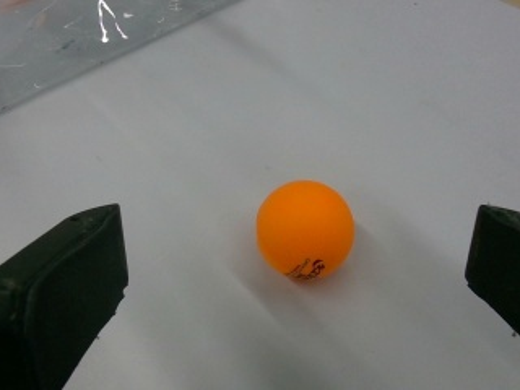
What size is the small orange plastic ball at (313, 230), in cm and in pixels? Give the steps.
Real size ~ 3.8 cm
Endpoints: (255, 230), (355, 230)
Size in the image = 355 - 255 = 100 px
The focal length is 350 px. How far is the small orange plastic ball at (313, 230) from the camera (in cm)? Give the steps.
Distance from the camera = focal length * real size / size in the image = 350 * 3.8 / 100 = 13.3 cm
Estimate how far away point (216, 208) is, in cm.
17.3
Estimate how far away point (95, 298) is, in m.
0.072
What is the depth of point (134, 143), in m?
0.196
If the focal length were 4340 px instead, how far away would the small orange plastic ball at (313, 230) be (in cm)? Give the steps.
Distance from the camera = focal length * real size / size in the image = 4340 * 3.8 / 100 = 164.9 cm
